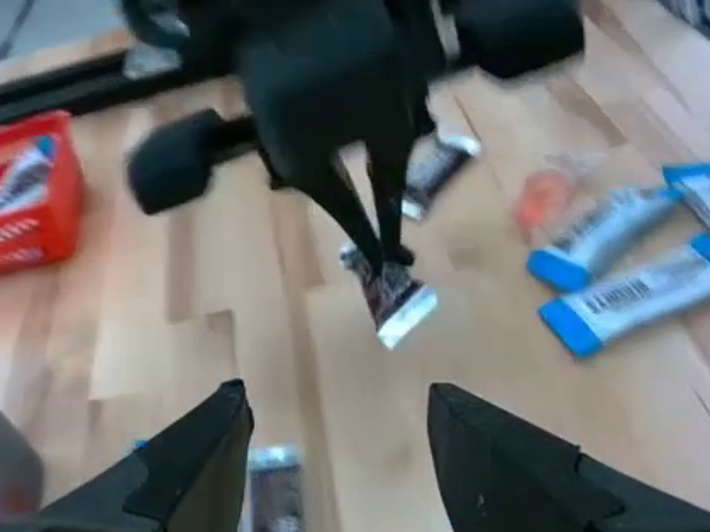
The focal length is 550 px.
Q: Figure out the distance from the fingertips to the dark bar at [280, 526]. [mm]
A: 148
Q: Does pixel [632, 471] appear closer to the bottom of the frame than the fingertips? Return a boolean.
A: True
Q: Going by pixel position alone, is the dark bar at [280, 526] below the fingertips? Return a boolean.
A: True
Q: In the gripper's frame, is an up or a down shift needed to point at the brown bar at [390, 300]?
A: down
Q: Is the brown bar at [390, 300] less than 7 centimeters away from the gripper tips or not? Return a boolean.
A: False
